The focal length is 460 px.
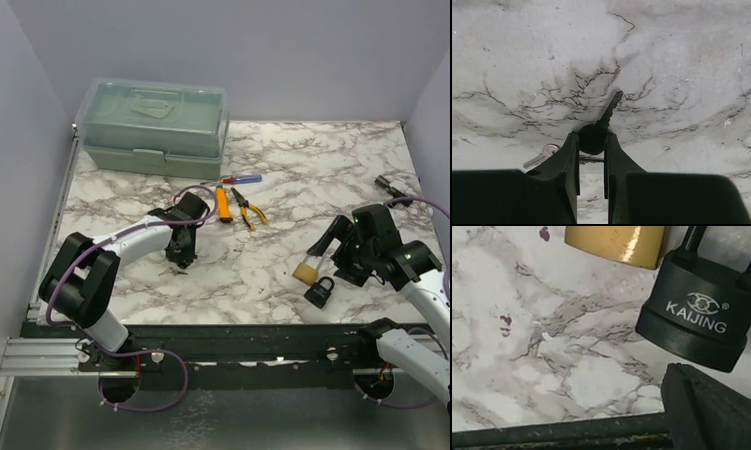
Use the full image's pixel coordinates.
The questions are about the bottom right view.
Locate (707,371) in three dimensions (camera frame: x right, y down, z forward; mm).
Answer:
(63, 20, 285)

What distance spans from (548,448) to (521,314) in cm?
12.7

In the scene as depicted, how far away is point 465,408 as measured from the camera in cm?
40.4

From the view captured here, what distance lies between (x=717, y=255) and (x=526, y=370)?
0.17m

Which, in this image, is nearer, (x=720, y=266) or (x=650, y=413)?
(x=720, y=266)

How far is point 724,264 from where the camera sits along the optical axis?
0.25 meters

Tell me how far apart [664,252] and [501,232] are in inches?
4.34

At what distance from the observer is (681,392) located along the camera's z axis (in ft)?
0.47

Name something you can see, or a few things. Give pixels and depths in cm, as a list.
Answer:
- black padlock (704, 307): 23.4 cm

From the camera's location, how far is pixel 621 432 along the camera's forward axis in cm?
34.0

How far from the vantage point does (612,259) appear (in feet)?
0.82

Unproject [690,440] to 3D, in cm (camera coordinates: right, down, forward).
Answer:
(2.5, 2.9, 13.5)

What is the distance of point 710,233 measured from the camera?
24.1 cm

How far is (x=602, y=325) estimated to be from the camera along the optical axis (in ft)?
0.98

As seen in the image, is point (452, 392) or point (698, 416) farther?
point (452, 392)

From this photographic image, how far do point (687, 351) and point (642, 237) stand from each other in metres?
0.07

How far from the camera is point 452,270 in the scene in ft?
1.07

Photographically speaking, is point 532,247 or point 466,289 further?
point 466,289
